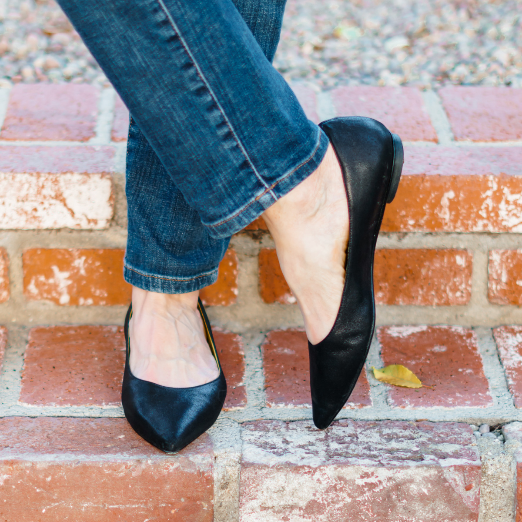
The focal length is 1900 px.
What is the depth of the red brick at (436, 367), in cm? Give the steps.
Endpoints: (381, 359), (482, 359)
Physical size ≈ 9.2 cm
Apparent size = 482 - 381 = 101 px
Depth = focal length × physical size / apparent size = 1900 × 9.2 / 101 = 173.1 cm
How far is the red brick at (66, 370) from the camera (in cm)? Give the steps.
Endpoints: (23, 365), (124, 365)
Physical size ≈ 9.2 cm
Apparent size = 124 - 23 = 101 px
Depth = focal length × physical size / apparent size = 1900 × 9.2 / 101 = 173.1 cm
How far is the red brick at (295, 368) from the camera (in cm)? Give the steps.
Endpoints: (262, 368), (364, 368)
Physical size ≈ 9.2 cm
Apparent size = 364 - 262 = 102 px
Depth = focal length × physical size / apparent size = 1900 × 9.2 / 102 = 171.4 cm
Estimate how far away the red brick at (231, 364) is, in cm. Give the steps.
Endpoints: (226, 332), (236, 409)
Physical size ≈ 7.1 cm
Apparent size = √((236 - 226)² + (409 - 332)²) = 78 px
Depth = focal length × physical size / apparent size = 1900 × 7.1 / 78 = 172.9 cm
